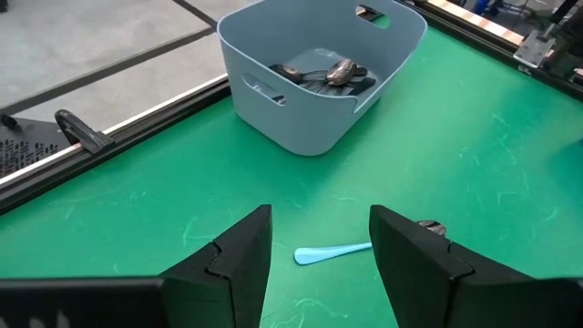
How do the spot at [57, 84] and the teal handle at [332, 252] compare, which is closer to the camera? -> the teal handle at [332, 252]
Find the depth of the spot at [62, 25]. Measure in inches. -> 70.8 inches
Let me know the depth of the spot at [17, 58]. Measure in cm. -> 157.2 centimetres
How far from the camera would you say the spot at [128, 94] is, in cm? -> 152.4 centimetres
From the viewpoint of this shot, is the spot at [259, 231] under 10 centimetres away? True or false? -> true
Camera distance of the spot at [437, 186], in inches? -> 15.2 inches
